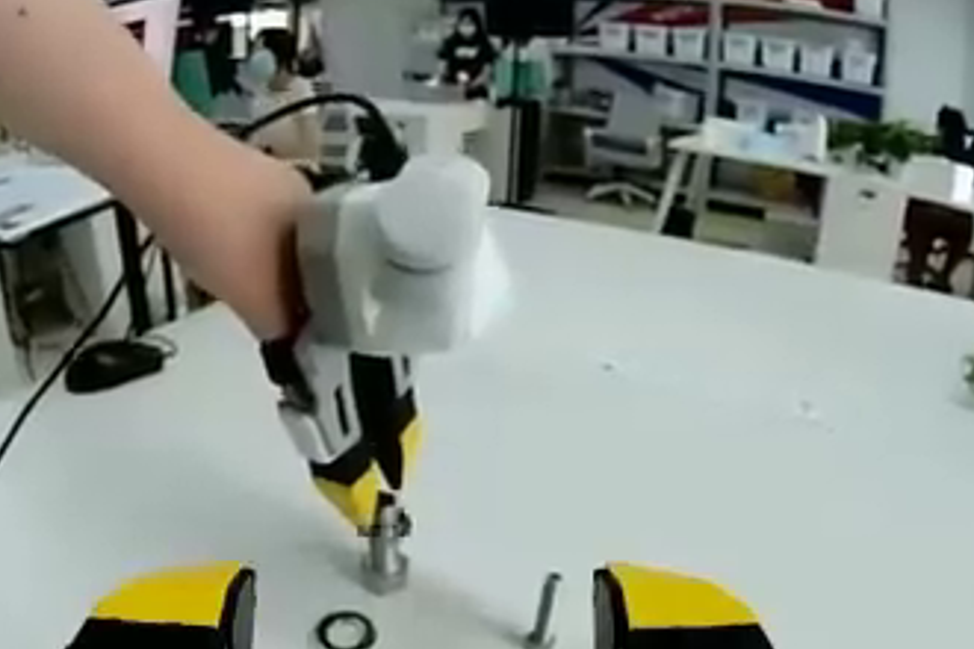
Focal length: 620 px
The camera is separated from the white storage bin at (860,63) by 395.1 centimeters.
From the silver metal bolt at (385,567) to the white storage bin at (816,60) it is 562.4 centimeters.
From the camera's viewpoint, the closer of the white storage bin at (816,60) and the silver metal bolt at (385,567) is the silver metal bolt.
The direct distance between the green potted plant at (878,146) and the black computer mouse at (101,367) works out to 361.5 centimeters.
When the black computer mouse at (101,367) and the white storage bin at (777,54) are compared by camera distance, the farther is the white storage bin.
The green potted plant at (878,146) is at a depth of 260.6 centimeters.
